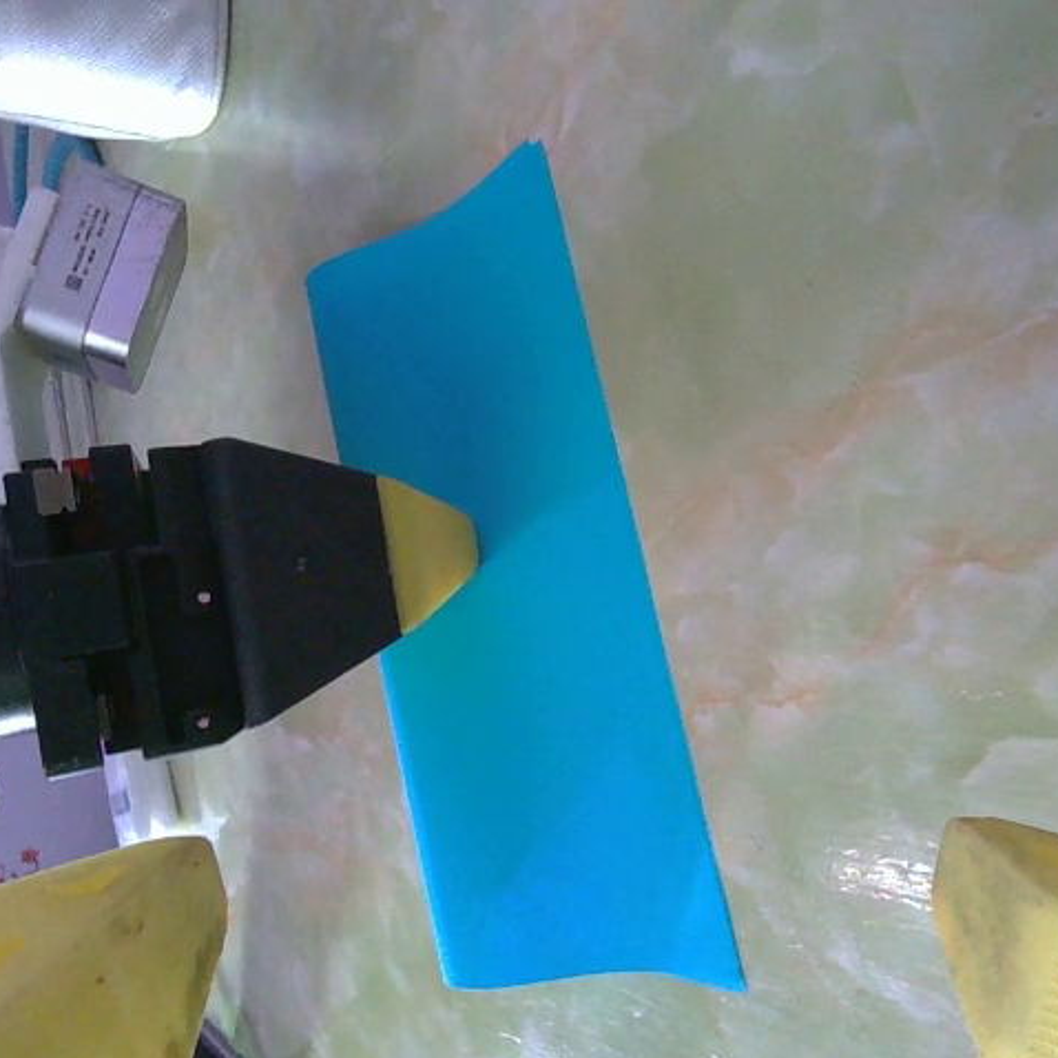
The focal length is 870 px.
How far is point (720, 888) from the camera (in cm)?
18.6
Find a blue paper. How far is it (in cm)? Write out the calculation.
Pixel: (543, 747)
Edges: (414, 228), (593, 973)
Size in pixels = √((593 − 414)² + (973 − 228)²) = 766 px
Actual size ≈ 20.3 cm
Distance from the camera = focal length × actual size ÷ size in pixels = 870 × 20.3 ÷ 766 = 23.1 cm
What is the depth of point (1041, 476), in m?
0.127
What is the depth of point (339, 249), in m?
0.277
